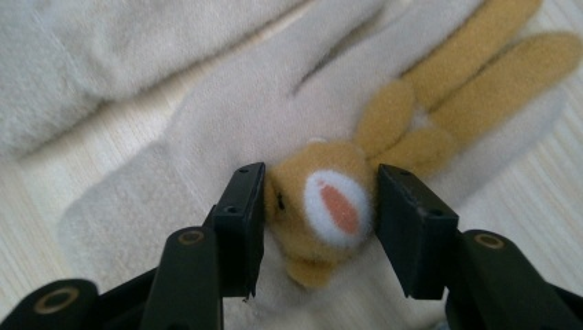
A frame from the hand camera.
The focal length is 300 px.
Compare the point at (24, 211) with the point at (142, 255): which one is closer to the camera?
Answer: The point at (142, 255)
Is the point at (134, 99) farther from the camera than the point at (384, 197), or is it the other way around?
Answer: The point at (134, 99)
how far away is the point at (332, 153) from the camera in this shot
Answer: Approximately 83 millimetres
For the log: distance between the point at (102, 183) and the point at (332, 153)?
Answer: Approximately 91 millimetres
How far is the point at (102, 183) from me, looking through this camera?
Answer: Approximately 115 millimetres
